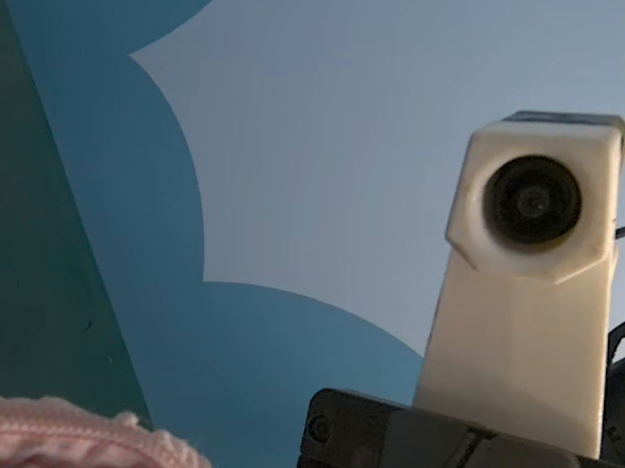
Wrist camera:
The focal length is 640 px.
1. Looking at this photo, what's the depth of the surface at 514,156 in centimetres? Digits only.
16.1
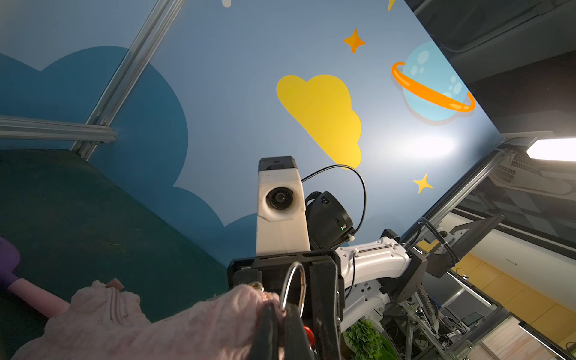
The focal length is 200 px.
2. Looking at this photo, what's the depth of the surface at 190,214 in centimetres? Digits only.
67.7
